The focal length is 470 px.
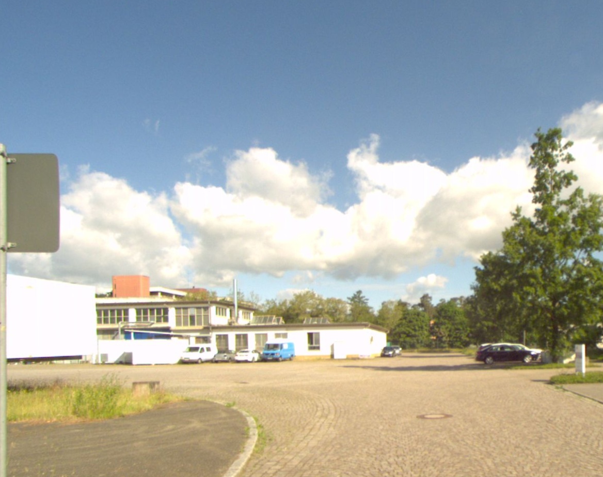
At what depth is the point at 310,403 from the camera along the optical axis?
13.9 meters

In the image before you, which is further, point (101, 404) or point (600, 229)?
point (600, 229)

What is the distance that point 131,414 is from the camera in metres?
11.7

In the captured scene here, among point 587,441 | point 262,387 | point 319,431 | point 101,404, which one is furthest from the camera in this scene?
point 262,387

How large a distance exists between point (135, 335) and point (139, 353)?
2.05m

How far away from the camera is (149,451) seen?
771 centimetres

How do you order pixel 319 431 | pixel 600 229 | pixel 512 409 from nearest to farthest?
1. pixel 319 431
2. pixel 512 409
3. pixel 600 229

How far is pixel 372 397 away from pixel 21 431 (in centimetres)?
892

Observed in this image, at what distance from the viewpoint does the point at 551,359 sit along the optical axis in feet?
94.2

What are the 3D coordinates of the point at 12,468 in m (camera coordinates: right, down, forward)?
(-3.92, 3.24, 7.10)

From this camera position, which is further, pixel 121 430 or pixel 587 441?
pixel 121 430

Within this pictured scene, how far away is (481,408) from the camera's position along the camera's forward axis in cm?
1039

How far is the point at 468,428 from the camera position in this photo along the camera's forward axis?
791cm

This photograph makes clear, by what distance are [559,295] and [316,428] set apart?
19.1 meters

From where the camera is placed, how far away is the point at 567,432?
6.79 metres

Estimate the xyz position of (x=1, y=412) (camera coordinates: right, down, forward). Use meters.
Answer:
(-7.30, 4.46, 13.18)

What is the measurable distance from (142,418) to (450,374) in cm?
1586

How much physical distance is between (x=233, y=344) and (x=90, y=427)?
49023mm

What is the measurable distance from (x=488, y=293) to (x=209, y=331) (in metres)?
42.2

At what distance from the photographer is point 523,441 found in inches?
254

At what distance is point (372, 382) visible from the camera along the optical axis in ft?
66.0

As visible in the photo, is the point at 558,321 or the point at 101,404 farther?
the point at 558,321

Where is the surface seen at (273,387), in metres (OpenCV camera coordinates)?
(-1.20, 6.63, 21.12)
